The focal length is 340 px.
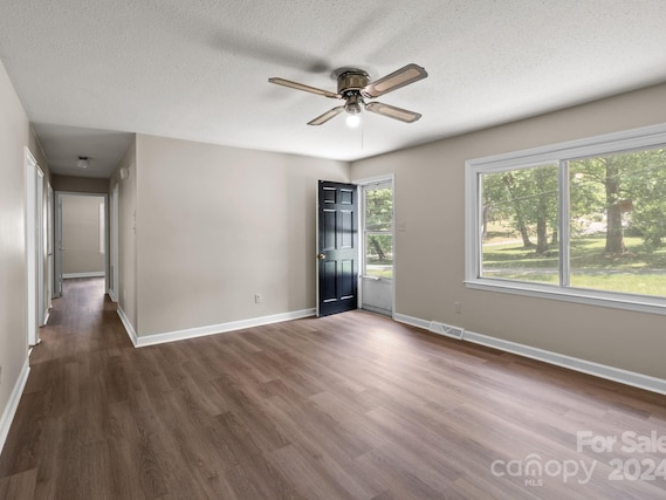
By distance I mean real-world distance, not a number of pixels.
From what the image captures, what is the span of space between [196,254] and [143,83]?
7.14 ft

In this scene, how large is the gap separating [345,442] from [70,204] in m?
10.6

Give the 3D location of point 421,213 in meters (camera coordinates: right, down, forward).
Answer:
(1.20, -0.49, 4.66)

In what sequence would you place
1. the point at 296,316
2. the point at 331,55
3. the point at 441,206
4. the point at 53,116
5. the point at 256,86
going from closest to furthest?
the point at 331,55
the point at 256,86
the point at 53,116
the point at 441,206
the point at 296,316

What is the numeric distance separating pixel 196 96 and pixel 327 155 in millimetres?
2596

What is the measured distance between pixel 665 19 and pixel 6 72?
4.20m

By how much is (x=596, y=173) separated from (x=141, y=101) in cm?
420

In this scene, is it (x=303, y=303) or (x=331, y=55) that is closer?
(x=331, y=55)

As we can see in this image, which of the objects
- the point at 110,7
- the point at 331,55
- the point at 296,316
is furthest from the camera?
the point at 296,316

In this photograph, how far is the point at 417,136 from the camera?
4216mm

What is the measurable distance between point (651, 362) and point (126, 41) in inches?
178

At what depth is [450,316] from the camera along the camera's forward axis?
172 inches

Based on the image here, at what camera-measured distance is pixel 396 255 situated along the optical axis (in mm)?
5042

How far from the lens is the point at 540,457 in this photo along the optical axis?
6.71ft

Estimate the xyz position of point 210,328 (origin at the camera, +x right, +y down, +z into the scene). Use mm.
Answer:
(-1606, 1022, 4407)

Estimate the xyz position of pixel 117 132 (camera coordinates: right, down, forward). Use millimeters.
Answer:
(-2481, -1347, 3857)

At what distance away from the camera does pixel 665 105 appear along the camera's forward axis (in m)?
2.79

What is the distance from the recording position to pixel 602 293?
3199mm

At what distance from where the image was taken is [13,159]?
2645 mm

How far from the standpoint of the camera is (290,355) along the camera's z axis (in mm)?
3660

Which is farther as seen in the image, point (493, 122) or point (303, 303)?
point (303, 303)

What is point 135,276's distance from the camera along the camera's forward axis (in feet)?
13.2

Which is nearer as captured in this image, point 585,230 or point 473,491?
point 473,491
